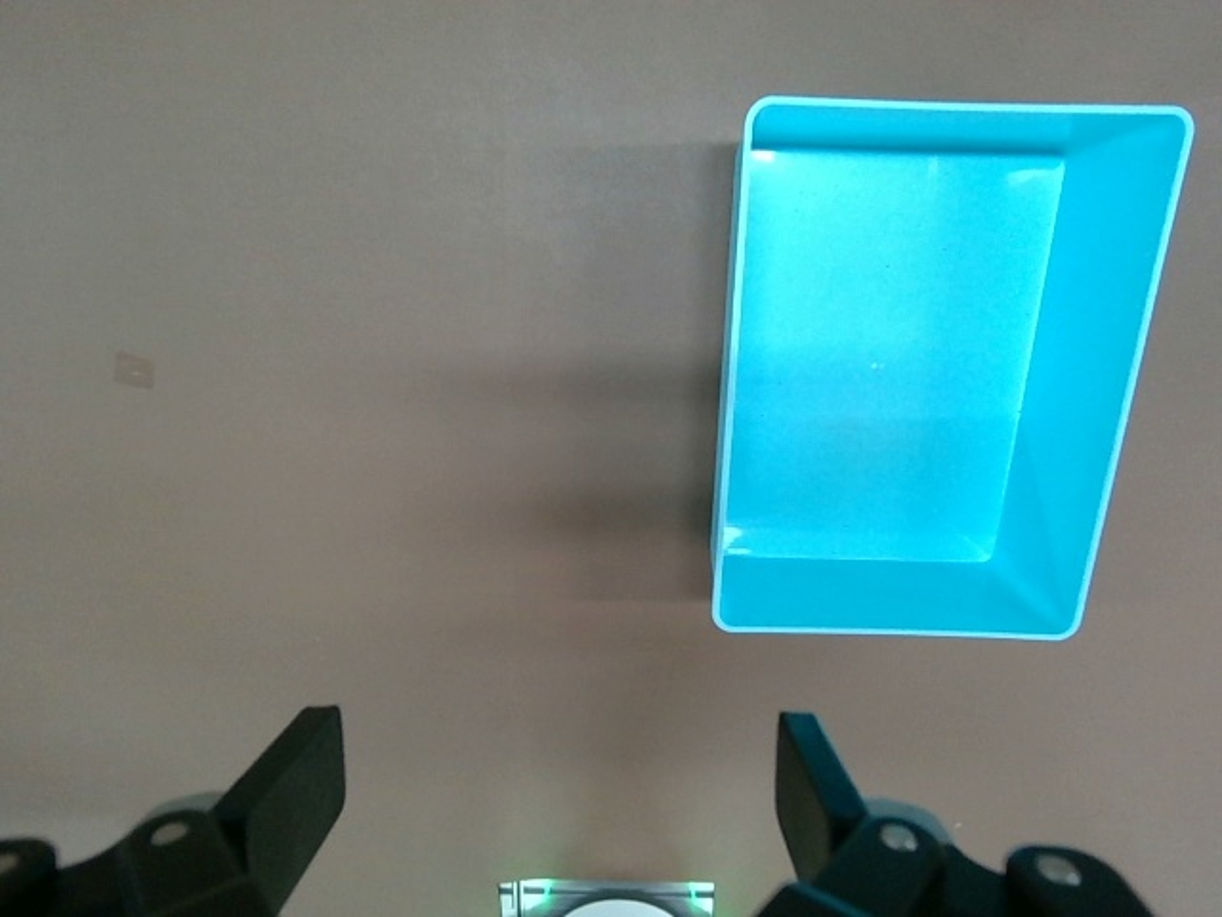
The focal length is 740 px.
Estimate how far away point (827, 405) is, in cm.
54.1
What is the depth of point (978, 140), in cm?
46.3
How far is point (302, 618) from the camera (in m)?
0.59
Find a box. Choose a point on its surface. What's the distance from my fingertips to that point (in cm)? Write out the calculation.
Where the fingertips would meet: pixel (567, 730), depth ≈ 16.4 cm
Box: pixel (1117, 365), depth ≈ 44.1 cm
Forward = object depth - fingertip depth = 44.1 - 16.4 = 27.7 cm
Right of the fingertips ≈ 31.3 cm
Down from the fingertips ≈ -11.7 cm
Straight-line distance = √(forward² + right² + down²) = √(27.7² + 31.3² + (-11.7)²) = 43.4 cm
